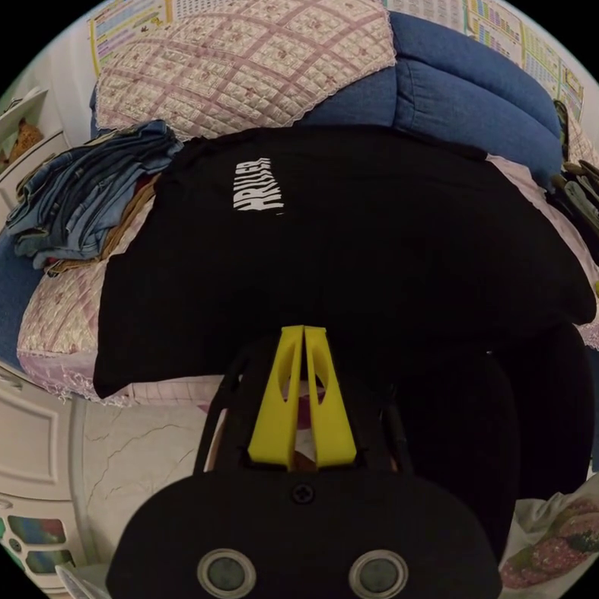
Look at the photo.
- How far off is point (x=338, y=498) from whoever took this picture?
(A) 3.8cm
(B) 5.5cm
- (A) 3.8cm
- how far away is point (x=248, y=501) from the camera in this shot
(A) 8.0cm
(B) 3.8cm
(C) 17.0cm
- (B) 3.8cm
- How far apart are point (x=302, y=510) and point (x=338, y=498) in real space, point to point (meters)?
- 0.010m
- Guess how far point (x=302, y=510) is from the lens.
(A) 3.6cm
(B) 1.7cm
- (A) 3.6cm
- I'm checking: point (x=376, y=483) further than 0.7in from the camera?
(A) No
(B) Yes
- (B) Yes
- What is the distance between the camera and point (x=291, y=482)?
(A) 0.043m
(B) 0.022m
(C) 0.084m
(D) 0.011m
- (A) 0.043m
